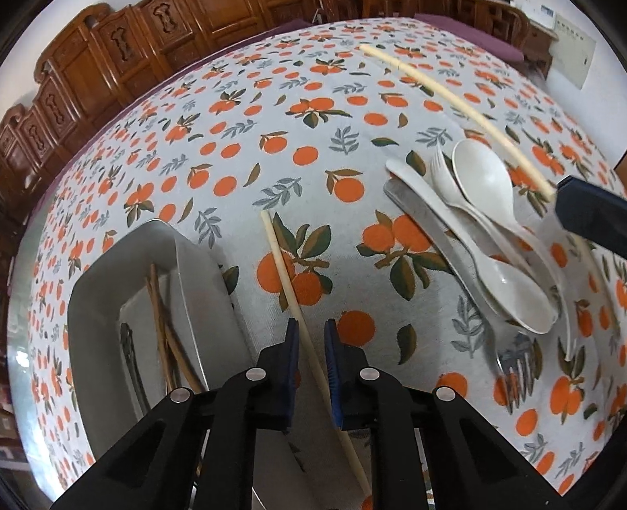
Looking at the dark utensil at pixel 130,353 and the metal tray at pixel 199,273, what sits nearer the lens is the metal tray.
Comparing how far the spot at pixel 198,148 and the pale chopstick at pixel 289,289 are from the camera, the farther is the spot at pixel 198,148.
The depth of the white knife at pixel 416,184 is 15.3 cm.
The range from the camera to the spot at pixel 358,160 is 17.9 cm.
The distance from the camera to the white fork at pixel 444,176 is 14.0 cm.
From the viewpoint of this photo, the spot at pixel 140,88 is 71.7 cm away.
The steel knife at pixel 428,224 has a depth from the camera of 14.5 cm.
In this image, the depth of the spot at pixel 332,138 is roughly 19.3 cm.
